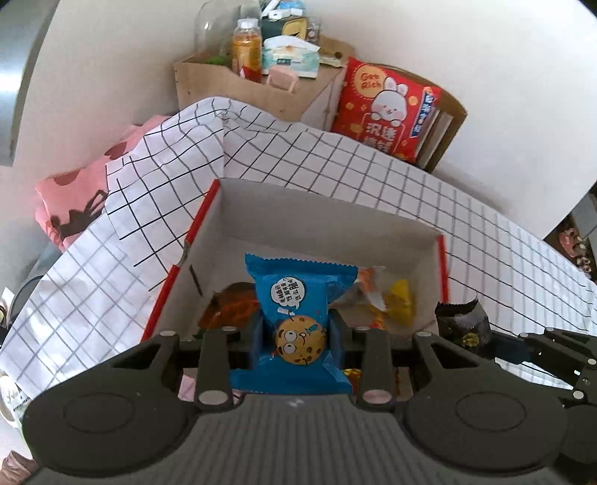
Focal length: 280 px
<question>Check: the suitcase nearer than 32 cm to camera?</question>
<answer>I'd need a view that shows the suitcase, and this one doesn't.</answer>
<question>Where in the image can you see the red-edged cardboard box?</question>
<answer><373, 220></answer>
<question>Locate the grid-patterned cloth and estimate the distance from the camera (centimetres).</question>
<answer><466, 208>, 48.9 cm</answer>
<question>Point to a yellow wrapped sweet, then give the depth in centimetres.</question>
<answer><401, 300>, 32.1 cm</answer>
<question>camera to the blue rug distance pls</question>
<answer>I can't spot any blue rug.</answer>
<question>Where in the image can you see the blue cookie packet?</question>
<answer><298, 294></answer>
